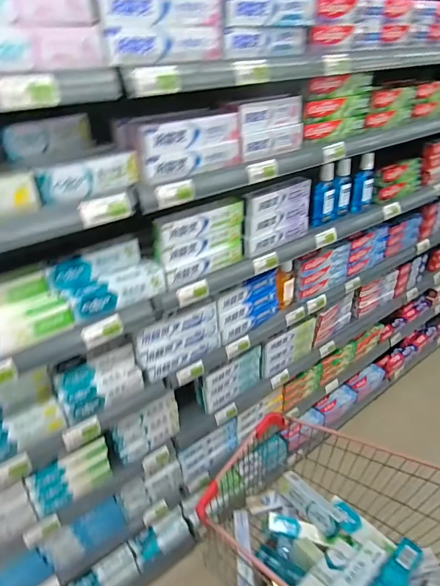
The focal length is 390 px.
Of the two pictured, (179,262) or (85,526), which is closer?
(179,262)

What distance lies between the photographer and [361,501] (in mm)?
1016

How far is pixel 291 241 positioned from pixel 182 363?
0.441 m

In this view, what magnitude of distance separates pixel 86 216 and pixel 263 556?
91.4cm

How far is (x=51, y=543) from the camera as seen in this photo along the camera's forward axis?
98.9cm

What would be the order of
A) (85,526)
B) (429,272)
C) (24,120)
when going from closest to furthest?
(24,120), (85,526), (429,272)

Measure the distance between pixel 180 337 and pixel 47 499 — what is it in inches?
19.39

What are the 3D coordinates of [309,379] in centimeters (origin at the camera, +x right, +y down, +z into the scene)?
(33.6, 32.7, 147.0)

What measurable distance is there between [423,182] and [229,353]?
0.931m

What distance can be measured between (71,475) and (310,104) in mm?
1052

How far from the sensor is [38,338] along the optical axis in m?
0.742

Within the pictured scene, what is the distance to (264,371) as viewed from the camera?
4.165ft

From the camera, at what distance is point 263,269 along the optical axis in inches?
40.00

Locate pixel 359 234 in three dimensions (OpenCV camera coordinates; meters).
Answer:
(0.448, -0.187, 1.254)

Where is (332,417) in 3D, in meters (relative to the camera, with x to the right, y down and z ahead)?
(0.465, 0.514, 1.616)

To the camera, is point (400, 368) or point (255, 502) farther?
point (400, 368)

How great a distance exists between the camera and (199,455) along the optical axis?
1224 mm

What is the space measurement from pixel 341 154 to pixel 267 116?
0.284 m

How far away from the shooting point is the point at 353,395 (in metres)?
1.668

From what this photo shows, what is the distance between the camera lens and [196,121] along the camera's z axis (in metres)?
0.765

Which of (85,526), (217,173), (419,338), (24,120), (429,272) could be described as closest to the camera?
(24,120)

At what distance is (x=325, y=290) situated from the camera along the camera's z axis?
4.172 ft
